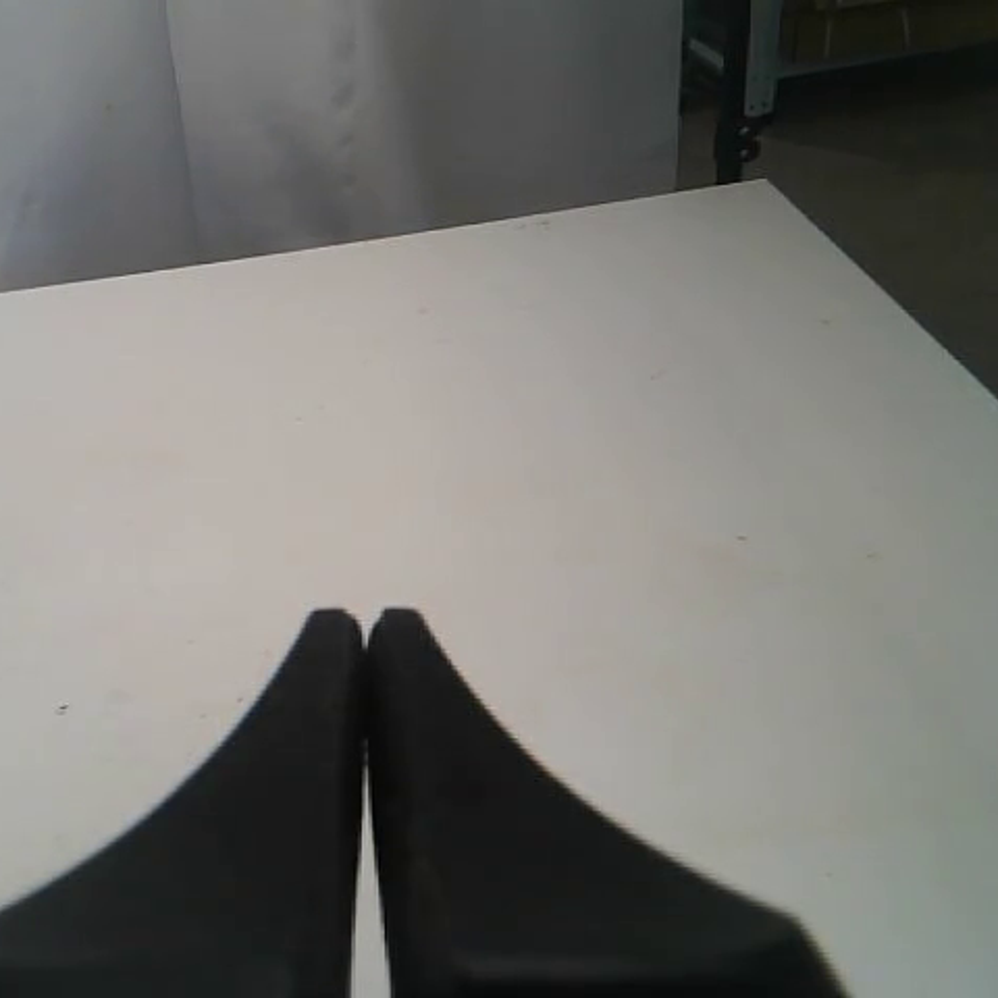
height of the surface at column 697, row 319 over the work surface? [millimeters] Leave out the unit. 0
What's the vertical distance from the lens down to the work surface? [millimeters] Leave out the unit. 269
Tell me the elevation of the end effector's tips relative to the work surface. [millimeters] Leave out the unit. 174
